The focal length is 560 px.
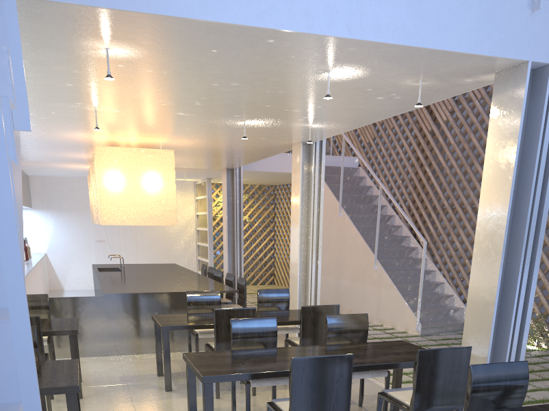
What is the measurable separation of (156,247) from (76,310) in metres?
3.84

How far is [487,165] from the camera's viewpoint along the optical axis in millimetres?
2025

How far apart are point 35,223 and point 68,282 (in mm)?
702

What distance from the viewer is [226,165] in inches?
206

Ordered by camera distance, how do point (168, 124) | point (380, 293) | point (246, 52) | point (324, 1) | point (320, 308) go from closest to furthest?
1. point (324, 1)
2. point (246, 52)
3. point (320, 308)
4. point (168, 124)
5. point (380, 293)

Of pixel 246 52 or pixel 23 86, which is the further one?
pixel 246 52

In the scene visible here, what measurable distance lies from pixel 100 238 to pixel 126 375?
424cm

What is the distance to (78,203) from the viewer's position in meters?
6.86

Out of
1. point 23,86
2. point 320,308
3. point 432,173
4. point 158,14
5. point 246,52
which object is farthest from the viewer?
point 432,173

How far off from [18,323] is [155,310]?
9.77 ft

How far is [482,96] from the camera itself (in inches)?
182

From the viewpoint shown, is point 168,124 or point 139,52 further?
point 168,124

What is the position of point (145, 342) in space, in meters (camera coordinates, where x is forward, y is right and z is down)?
(3.40, -0.79, 0.79)

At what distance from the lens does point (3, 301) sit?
711mm

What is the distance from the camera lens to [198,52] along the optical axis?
188 cm

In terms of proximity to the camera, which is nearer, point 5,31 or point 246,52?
point 5,31

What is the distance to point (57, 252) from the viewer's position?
6754mm

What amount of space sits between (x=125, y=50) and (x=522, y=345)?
1551 millimetres

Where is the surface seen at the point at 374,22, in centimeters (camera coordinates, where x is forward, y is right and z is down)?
(175, 26, -44)

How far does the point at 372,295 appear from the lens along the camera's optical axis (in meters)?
4.68

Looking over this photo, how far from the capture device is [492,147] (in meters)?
2.01

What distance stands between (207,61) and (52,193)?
5.32 metres

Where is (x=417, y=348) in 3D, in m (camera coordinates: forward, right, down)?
(2.14, 0.55, 0.52)
